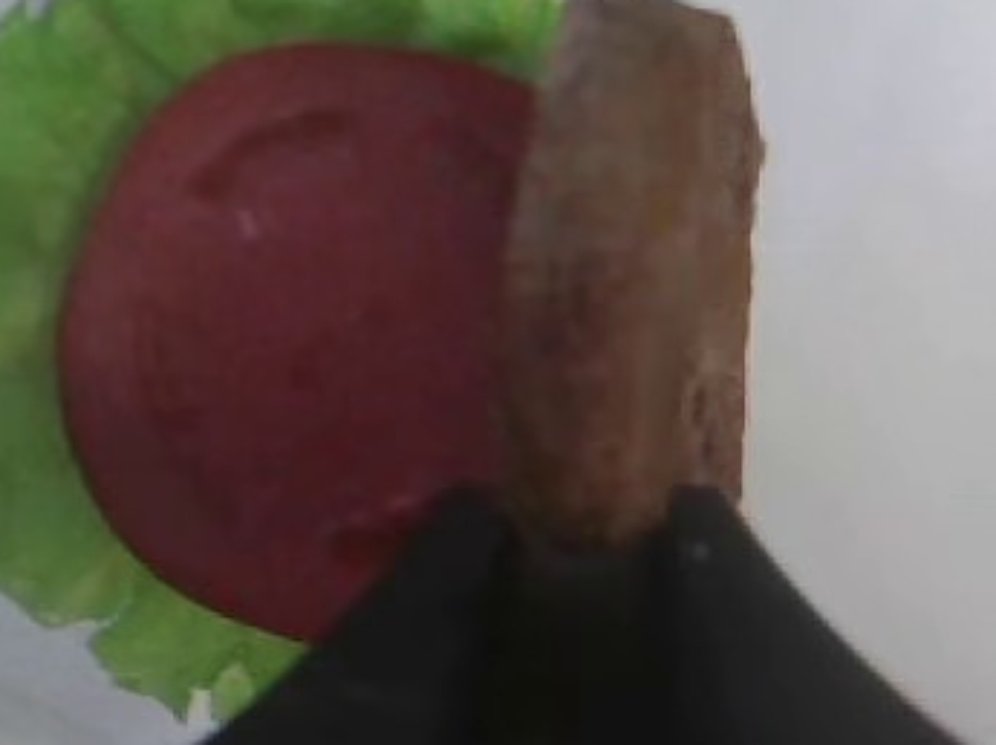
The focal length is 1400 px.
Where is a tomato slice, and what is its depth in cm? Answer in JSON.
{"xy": [275, 342], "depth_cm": 19.1}
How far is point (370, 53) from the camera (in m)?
0.190
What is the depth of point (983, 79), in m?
0.219
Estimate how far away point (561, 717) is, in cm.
11.3
